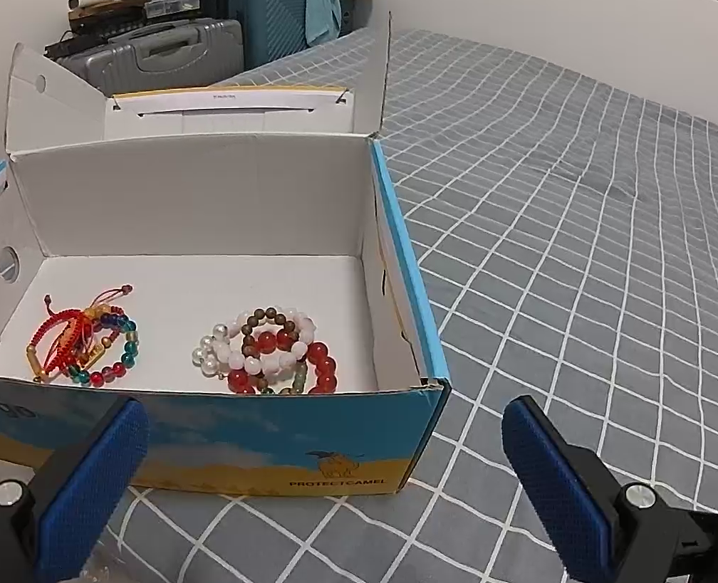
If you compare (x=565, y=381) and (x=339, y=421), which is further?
(x=565, y=381)

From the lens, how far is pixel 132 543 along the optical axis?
8.20 inches

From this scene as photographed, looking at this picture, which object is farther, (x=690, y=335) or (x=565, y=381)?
(x=690, y=335)

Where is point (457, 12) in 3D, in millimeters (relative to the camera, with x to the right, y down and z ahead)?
(307, -824, 1092)

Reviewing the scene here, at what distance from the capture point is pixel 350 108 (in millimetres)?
543

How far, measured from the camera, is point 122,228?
358 millimetres

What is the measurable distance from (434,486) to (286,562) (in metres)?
0.10

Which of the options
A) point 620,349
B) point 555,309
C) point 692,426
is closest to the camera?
point 692,426

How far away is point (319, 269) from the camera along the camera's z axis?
0.39m

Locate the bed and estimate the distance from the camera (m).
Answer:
[604, 259], 0.452 m

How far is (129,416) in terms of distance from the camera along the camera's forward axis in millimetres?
93

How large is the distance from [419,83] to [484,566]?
36.42 inches

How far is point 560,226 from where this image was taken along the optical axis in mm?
498

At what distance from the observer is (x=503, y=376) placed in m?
0.31

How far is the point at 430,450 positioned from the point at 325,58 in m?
0.99

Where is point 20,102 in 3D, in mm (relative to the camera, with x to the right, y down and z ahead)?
(-323, -182, 299)

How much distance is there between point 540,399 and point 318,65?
3.025ft

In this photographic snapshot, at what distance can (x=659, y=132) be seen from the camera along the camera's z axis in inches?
32.30
